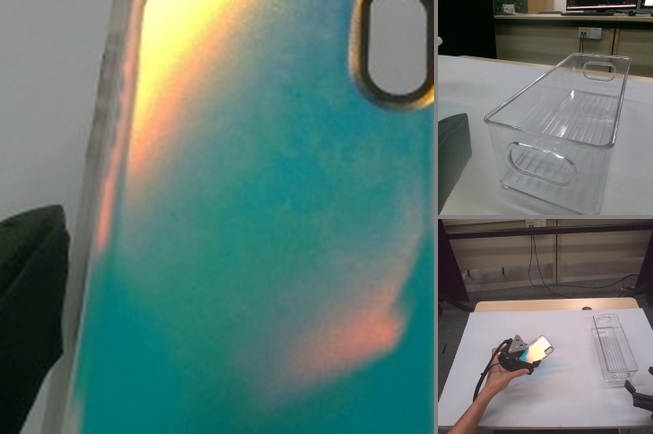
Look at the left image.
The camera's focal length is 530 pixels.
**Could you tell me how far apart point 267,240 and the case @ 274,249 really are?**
2 mm

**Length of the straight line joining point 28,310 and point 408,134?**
67 mm

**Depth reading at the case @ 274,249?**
88 mm

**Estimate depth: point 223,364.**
84 mm

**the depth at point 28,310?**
78 mm

